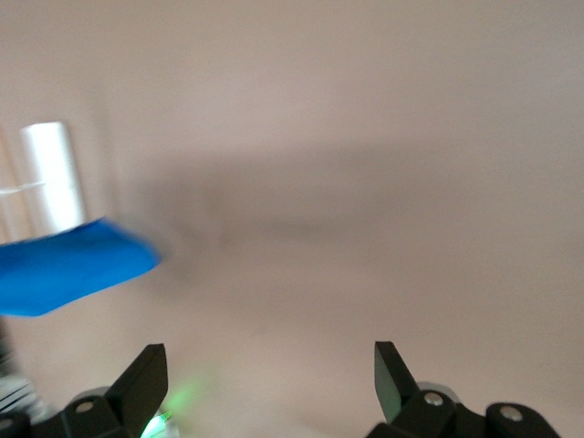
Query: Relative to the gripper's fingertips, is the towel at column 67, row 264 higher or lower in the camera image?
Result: higher
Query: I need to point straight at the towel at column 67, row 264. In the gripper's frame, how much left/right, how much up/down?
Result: left 30.4 centimetres, down 3.9 centimetres
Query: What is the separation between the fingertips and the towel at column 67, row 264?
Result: about 44.9 centimetres
